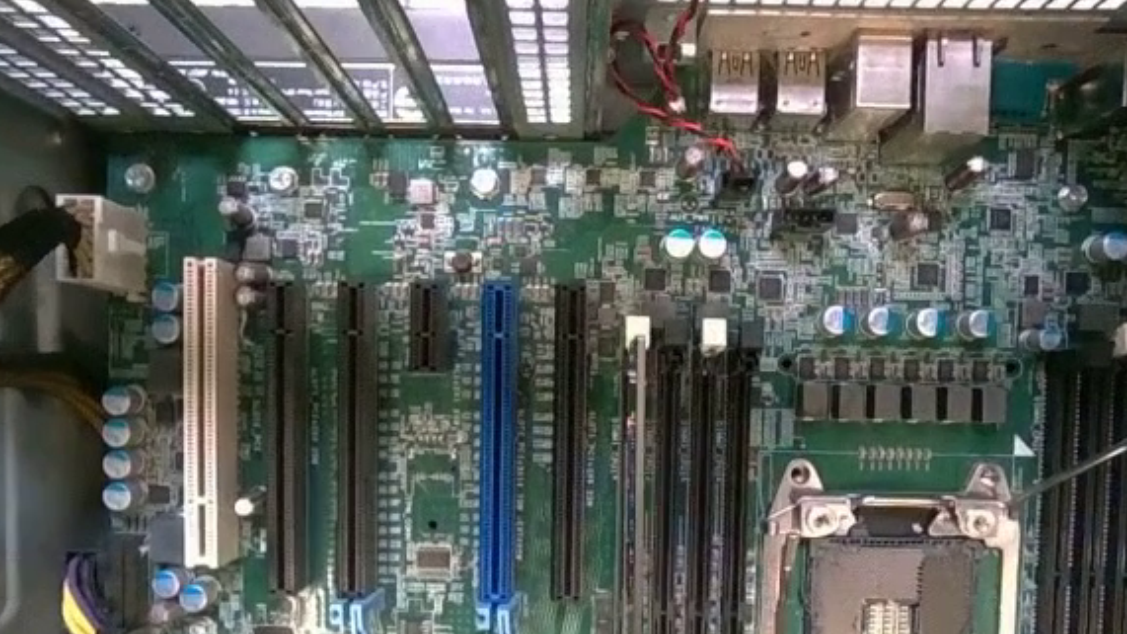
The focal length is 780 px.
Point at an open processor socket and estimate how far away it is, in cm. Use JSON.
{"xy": [891, 609], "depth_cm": 22.9}
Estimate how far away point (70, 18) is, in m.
0.156
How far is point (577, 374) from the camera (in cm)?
21.9
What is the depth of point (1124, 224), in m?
0.225
